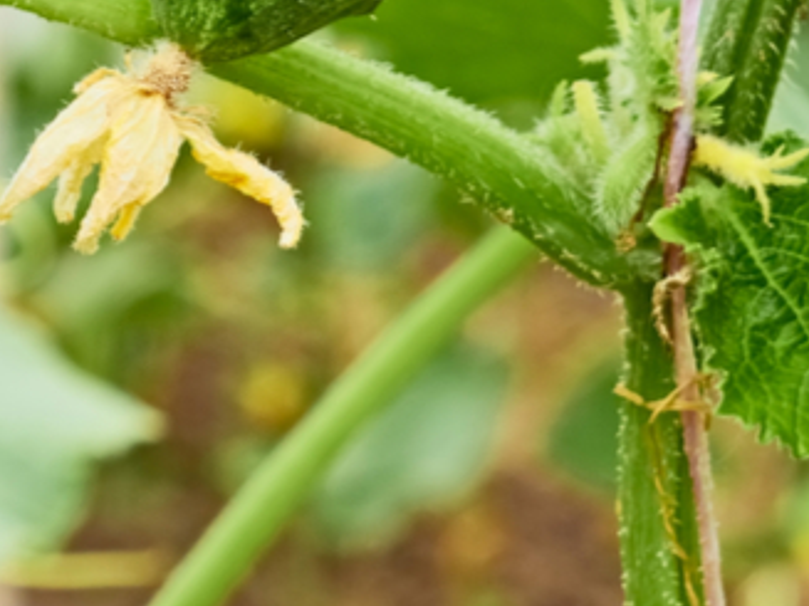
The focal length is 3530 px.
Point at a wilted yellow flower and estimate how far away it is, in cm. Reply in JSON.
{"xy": [137, 152], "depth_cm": 32.0}
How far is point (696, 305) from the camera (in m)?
0.357
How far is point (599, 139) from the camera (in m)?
0.353
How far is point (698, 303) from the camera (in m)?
0.357
